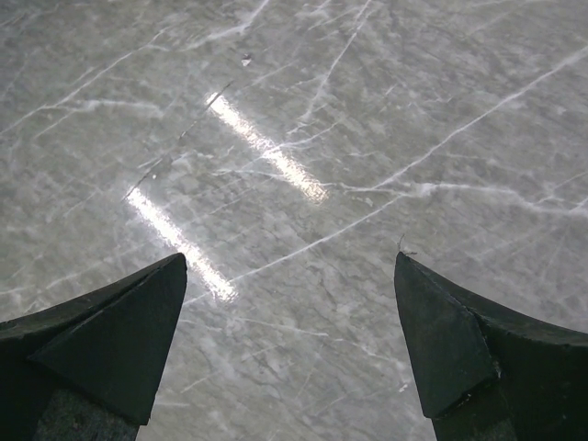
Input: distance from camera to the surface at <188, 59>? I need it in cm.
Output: 40
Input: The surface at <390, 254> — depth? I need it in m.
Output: 0.35
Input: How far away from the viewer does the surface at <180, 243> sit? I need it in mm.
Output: 378
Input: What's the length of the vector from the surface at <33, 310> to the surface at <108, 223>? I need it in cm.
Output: 13
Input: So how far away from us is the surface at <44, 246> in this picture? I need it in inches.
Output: 16
